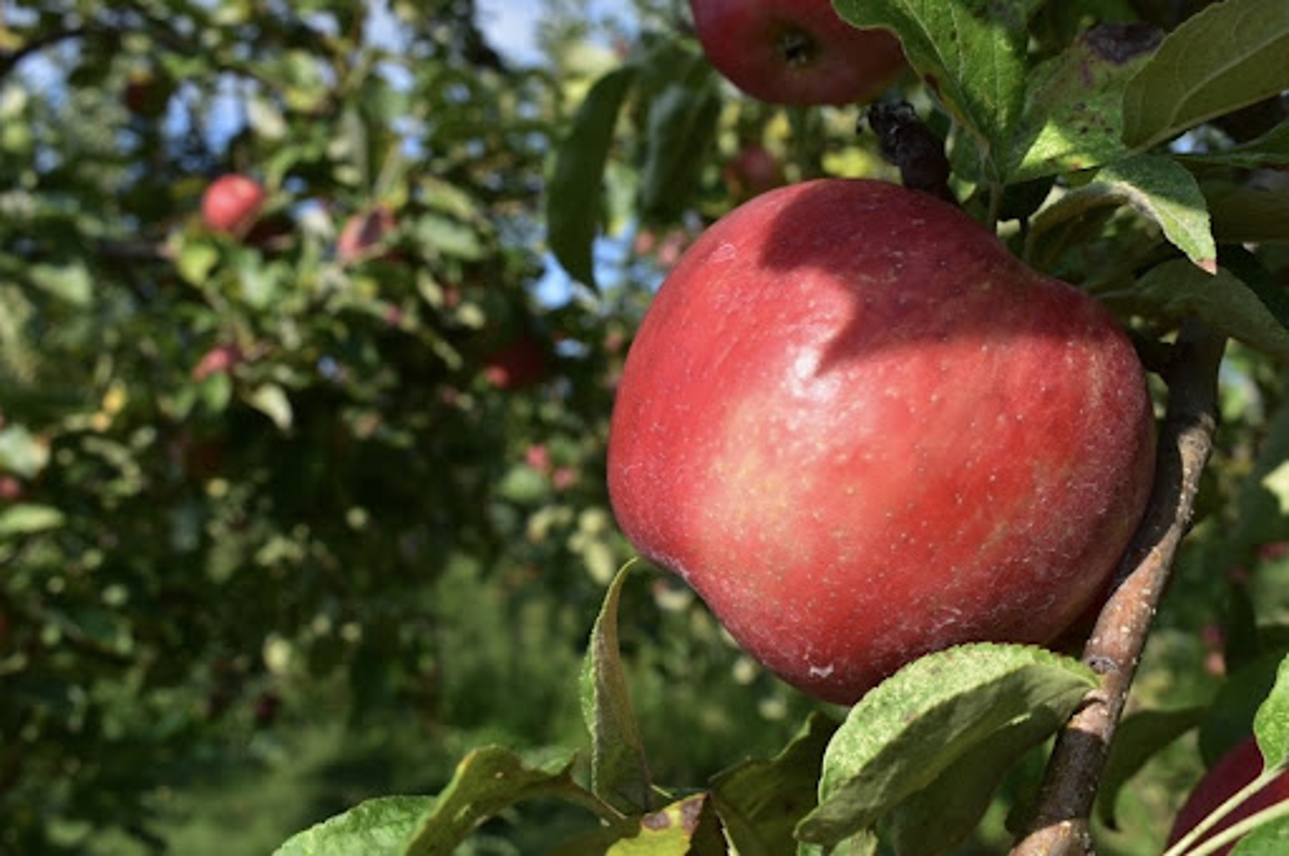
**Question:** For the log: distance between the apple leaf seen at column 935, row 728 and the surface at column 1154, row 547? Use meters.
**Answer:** ~0.063 m

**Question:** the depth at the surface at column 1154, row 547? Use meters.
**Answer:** ~0.326 m

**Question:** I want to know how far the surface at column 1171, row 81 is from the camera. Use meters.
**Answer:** ~0.314 m

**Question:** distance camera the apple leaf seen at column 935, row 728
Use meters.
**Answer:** ~0.282 m

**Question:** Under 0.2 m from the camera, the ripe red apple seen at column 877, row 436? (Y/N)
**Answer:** N

